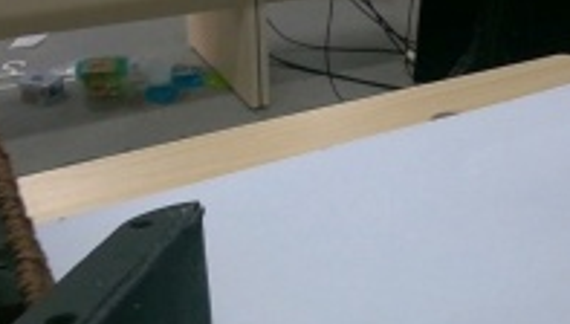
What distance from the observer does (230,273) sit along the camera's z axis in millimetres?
404

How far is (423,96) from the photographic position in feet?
2.10

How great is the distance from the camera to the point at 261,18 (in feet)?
6.08

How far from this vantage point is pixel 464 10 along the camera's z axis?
157.2 cm

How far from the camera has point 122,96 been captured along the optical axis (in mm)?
2126

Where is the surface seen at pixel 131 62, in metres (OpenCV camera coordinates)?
(-0.522, -0.345, 2.323)

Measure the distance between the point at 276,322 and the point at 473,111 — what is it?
348 millimetres

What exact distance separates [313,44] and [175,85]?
533 millimetres

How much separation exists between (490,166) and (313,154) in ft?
0.48

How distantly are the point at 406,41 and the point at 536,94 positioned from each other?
1551 millimetres

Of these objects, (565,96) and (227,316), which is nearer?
(227,316)

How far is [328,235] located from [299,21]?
211.5 centimetres

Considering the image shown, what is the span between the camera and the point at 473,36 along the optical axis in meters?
1.61

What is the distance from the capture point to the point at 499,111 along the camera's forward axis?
582 millimetres

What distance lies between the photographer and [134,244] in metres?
0.09

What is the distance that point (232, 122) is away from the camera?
1.97 meters

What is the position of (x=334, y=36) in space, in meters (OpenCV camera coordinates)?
(0.188, -0.464, 2.345)

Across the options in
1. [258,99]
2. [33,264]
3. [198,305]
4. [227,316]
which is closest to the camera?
[198,305]

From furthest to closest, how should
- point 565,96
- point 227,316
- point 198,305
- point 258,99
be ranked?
point 258,99
point 565,96
point 227,316
point 198,305

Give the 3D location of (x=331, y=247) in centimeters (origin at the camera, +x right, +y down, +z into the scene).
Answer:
(3.2, 5.8, 42.3)

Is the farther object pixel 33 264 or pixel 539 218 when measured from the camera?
pixel 539 218

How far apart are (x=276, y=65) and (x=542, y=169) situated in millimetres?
1780

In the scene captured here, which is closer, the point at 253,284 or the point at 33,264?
the point at 33,264
